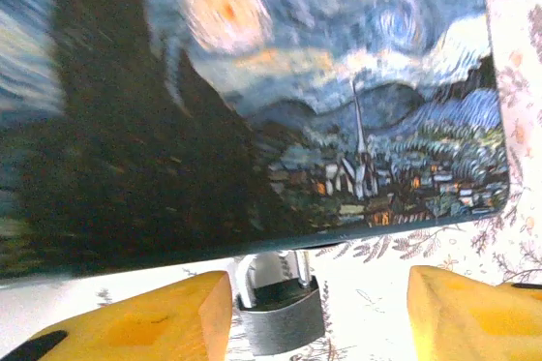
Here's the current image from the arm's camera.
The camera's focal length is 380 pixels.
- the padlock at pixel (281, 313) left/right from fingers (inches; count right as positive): -0.5
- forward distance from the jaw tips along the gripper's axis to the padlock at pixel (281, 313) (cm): 3.1
